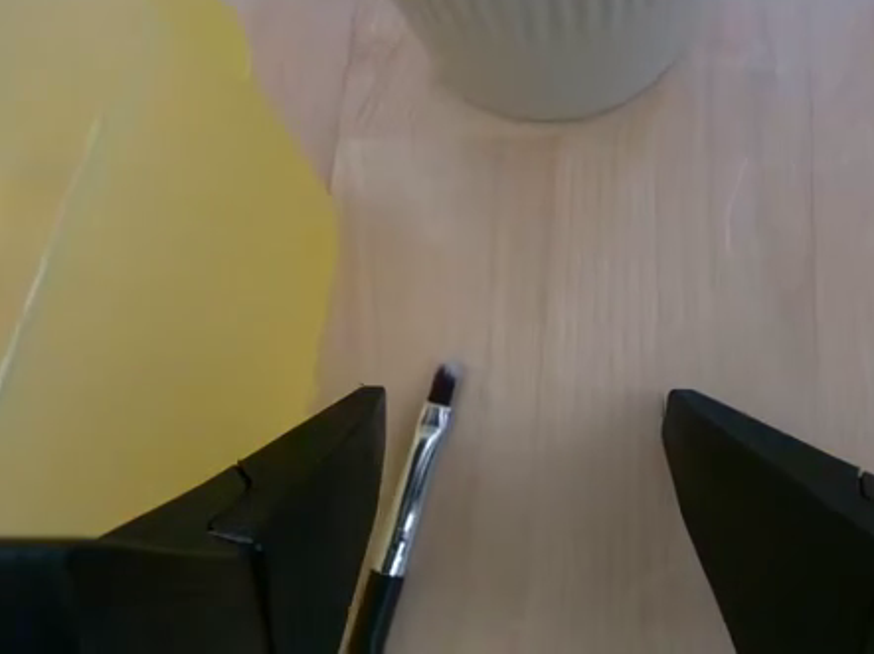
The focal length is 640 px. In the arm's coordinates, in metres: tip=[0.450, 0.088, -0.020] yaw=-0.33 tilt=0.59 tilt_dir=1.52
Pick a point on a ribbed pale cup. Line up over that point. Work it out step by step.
Ribbed pale cup: at (548, 22)
Where the gripper would land: (531, 419)
Offset right in the image ≈ 0.008 m
Offset up in the image ≈ 0.062 m
Image right, in the arm's axes = (cos(yaw), sin(yaw)) = (cos(-0.33), sin(-0.33)) = (0.946, -0.324)
Image up, in the arm's axes = (-sin(yaw), cos(yaw)) = (0.324, 0.946)
Move = offset right × image right + offset up × image up = 0.008 × (0.946, -0.324) + 0.062 × (0.324, 0.946) = (0.028, 0.056) m
New position = tip + move = (0.450, 0.088) + (0.028, 0.056) = (0.478, 0.144) m
Length of the move = √(0.028² + 0.056²) = 0.063 m
Already lined up (within 0.02 m)? 0.063 ≥ 0.02, so no
